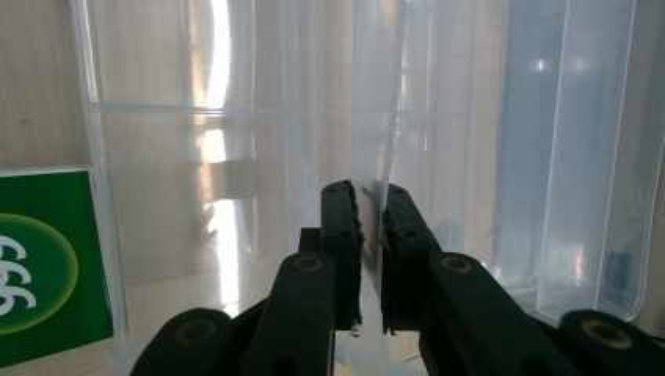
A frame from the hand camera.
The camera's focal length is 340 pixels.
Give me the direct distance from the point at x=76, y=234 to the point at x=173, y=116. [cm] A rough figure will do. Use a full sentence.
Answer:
The straight-line distance between the point at x=76, y=234 and the point at x=173, y=116 is 11 centimetres.
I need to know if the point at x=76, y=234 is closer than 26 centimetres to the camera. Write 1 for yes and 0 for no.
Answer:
1
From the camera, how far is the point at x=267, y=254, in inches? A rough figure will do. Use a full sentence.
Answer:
Along the camera's viewing axis, the point at x=267, y=254 is 11 inches out.
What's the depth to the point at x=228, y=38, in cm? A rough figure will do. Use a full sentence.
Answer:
The camera sees the point at x=228, y=38 at a depth of 25 centimetres.
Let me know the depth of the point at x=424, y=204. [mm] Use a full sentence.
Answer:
Along the camera's viewing axis, the point at x=424, y=204 is 344 millimetres out.
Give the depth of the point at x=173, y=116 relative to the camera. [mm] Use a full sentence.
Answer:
In this image, the depth of the point at x=173, y=116 is roughly 235 millimetres.
